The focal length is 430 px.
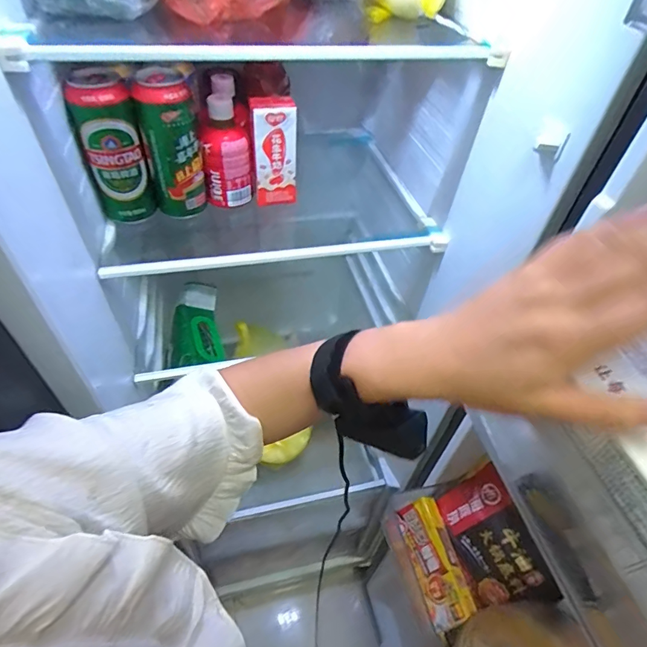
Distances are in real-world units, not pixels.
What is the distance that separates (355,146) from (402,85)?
7.57 inches

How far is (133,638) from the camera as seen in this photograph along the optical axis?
0.214 meters

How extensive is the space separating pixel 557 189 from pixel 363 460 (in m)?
0.736

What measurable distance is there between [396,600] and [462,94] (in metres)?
1.203

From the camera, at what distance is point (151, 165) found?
528 mm

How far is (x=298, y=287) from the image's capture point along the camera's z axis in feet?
2.941

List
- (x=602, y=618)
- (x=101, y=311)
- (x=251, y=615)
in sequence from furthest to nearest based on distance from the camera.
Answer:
(x=251, y=615)
(x=101, y=311)
(x=602, y=618)

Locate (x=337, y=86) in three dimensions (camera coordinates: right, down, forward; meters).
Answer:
(0.024, -0.401, 0.720)

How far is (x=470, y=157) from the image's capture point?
49.8cm

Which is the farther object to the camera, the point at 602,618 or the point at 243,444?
the point at 243,444

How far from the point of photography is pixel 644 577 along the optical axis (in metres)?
0.208

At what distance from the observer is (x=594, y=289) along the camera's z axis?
18.8 centimetres

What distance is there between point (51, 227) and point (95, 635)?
36.6 centimetres

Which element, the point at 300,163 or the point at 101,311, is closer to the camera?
the point at 101,311

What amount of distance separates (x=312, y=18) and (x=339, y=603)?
138.7 cm

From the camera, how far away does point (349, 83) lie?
723mm

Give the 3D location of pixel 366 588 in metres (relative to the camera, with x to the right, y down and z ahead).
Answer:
(0.122, 0.762, 1.224)

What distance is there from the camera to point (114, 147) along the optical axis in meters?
0.493

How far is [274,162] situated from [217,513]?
1.461 ft

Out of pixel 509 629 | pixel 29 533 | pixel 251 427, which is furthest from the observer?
pixel 509 629

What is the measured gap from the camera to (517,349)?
0.207m

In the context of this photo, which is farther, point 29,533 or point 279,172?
point 279,172

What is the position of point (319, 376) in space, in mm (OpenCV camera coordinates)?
(-3, 36, 284)
